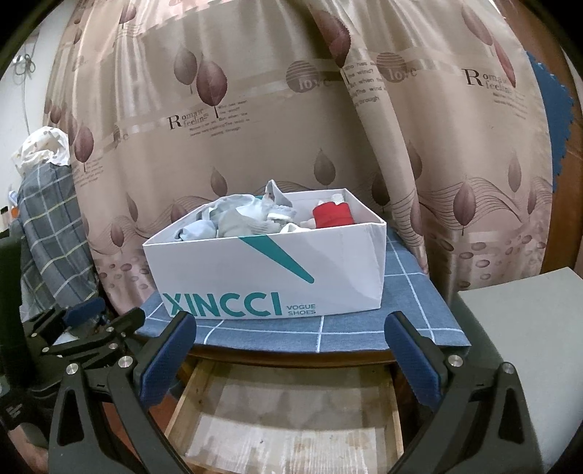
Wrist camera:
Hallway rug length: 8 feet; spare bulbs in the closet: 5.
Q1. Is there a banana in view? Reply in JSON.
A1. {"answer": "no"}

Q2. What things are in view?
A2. A white box of socks or cloths, a blue checked table covering, an open wooden drawer, a leaf-print curtain and black gripper parts are in view.

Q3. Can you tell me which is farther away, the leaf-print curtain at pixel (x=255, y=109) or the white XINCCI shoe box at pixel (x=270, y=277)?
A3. The leaf-print curtain.

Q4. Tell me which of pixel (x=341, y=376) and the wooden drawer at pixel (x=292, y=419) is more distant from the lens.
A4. Pixel (x=341, y=376).

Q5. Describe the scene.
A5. A white box filled with bundled fabric items sits on a table with a blue checked covering, in front of a beige curtain printed with leaves. Below the tabletop, a wooden drawer is open and looks empty. Black gripper parts reach in from the bottom of the view.

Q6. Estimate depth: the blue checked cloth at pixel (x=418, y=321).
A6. 22.1 cm.

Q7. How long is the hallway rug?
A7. 8 feet

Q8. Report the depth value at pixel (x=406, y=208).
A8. 35.5 cm.

